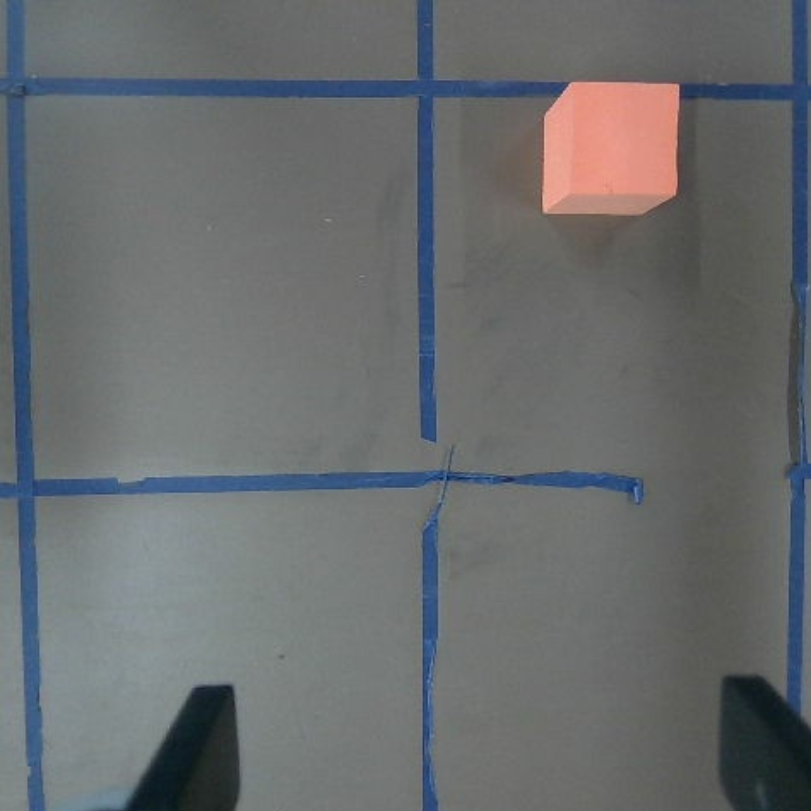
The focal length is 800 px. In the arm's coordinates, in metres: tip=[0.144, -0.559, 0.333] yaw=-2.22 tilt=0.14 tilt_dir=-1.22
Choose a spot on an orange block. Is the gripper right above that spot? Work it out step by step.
Orange block: pixel (609, 132)
Where the gripper would land: (399, 512)
Error right in the picture ~ 0.116 m
Error up in the picture ~ 0.211 m
Picture right, in the arm's axes = (cos(yaw), sin(yaw)) = (cos(-2.22), sin(-2.22)) = (-0.605, -0.797)
Picture up, in the arm's axes = (-sin(yaw), cos(yaw)) = (0.797, -0.605)
Move = error right * picture right + error up * picture up = 0.116 * (-0.605, -0.797) + 0.211 * (0.797, -0.605) = (0.098, -0.220) m
Target = tip + move = (0.144, -0.559) + (0.098, -0.220) = (0.242, -0.779) m
Distance to move = sqrt(0.098**2 + (-0.220)**2) = 0.241 m
Lined up (within 0.02 m)? 0.241 >= 0.02, so no
